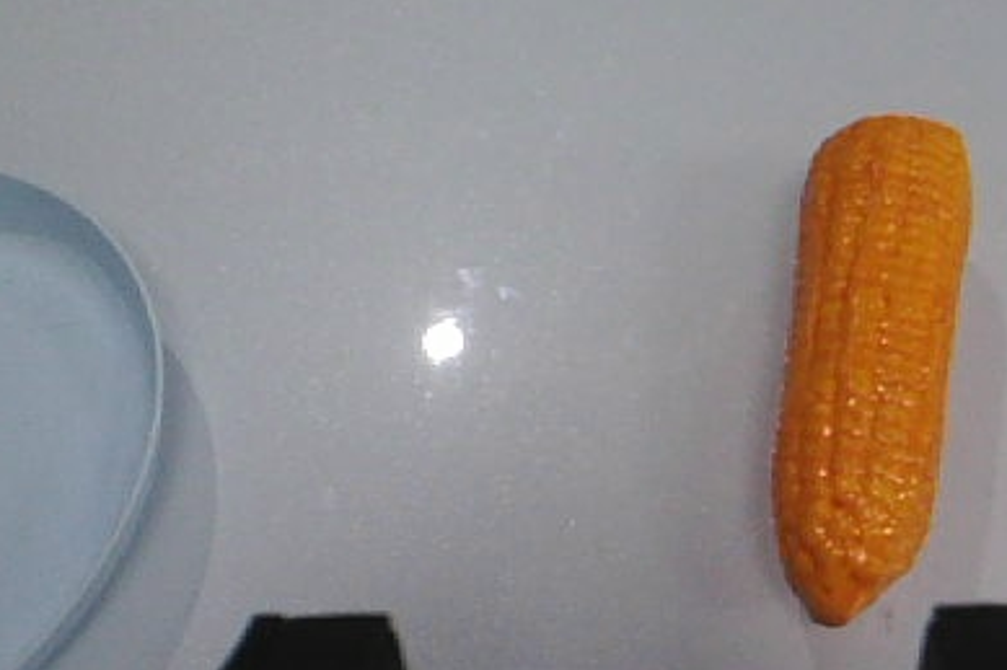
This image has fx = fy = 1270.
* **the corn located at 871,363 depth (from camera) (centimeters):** 30
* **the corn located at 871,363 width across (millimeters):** 39
